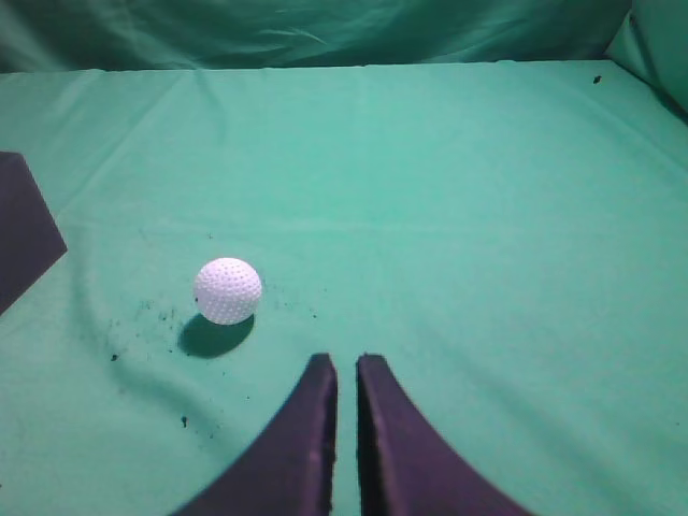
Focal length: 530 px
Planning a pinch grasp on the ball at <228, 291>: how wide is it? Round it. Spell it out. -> four centimetres
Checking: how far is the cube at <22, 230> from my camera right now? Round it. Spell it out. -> thirty-four centimetres
